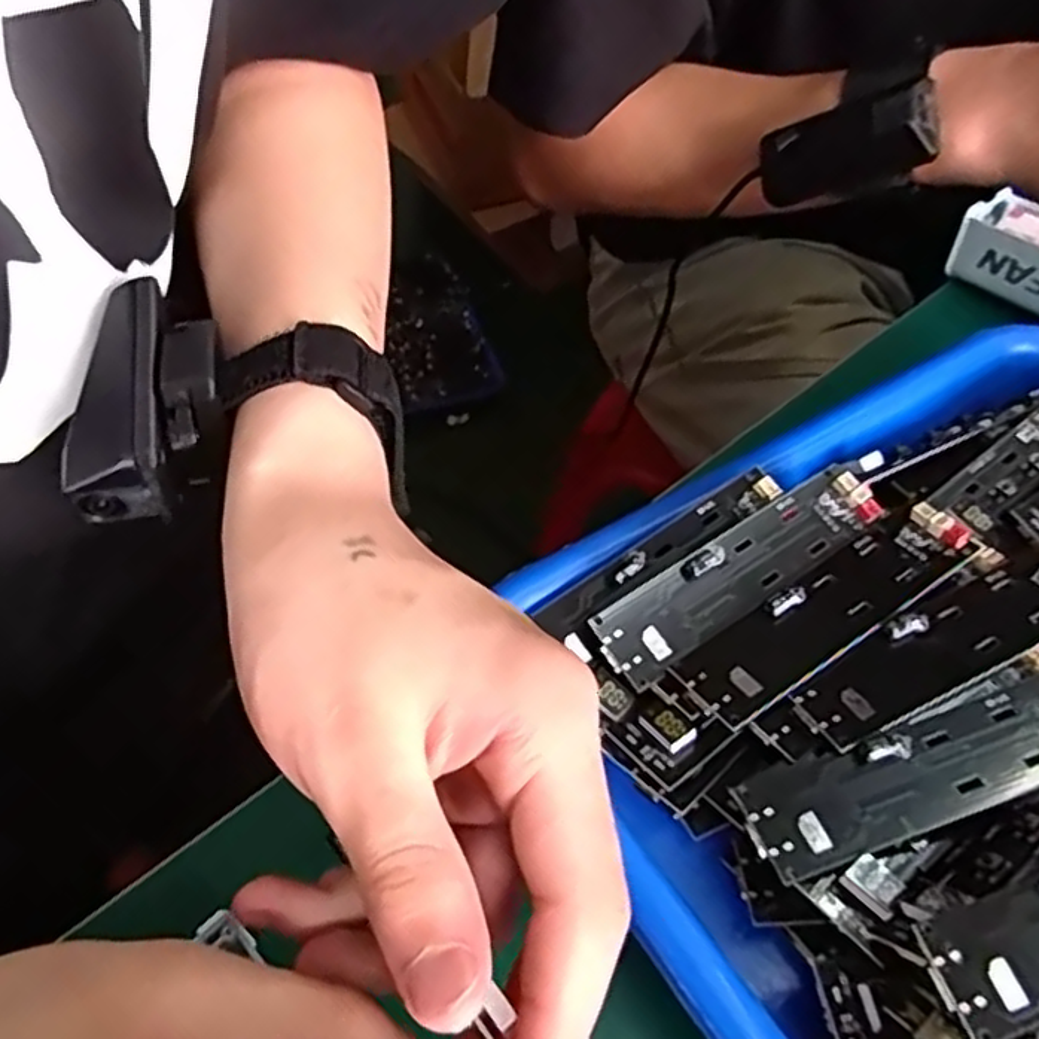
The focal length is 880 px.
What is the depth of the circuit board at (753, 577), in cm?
25.1
